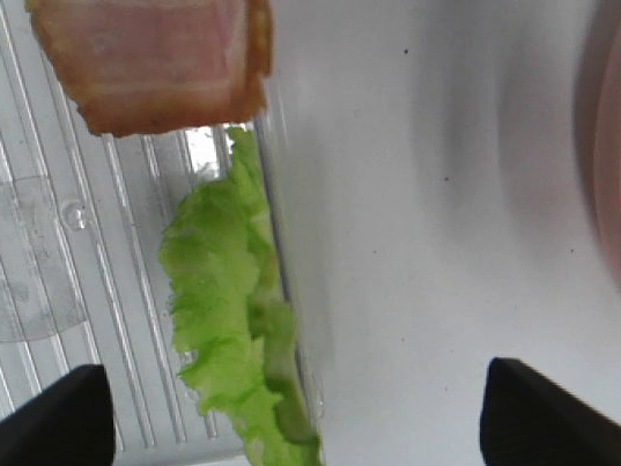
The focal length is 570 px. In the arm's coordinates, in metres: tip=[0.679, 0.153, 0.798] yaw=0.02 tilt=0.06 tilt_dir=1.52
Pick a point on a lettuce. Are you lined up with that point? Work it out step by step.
Lettuce: pixel (233, 317)
Spot straight below the gripper: (295, 402)
Gap right in the picture: about -0.018 m
Gap up in the picture: about -0.007 m, after correcting for the viewing angle (in raw pixels, the point is above the landing spot)
Picture right, in the arm's axes = (cos(yaw), sin(yaw)) = (cos(0.02), sin(0.02)) = (1.000, 0.020)
Picture up, in the arm's axes = (-sin(yaw), cos(yaw)) = (-0.020, 1.000)
Move = gap right * picture right + gap up * picture up = -0.018 * (1.000, 0.020) + (-0.007) * (-0.020, 1.000) = (-0.018, -0.007) m
Goal = tip + move = (0.679, 0.153) + (-0.018, -0.007) = (0.661, 0.146) m
Length of the move = sqrt((-0.018)^2 + (-0.007)^2) = 0.019 m
Lined up (within 0.02 m)? 0.019 < 0.02, so yes
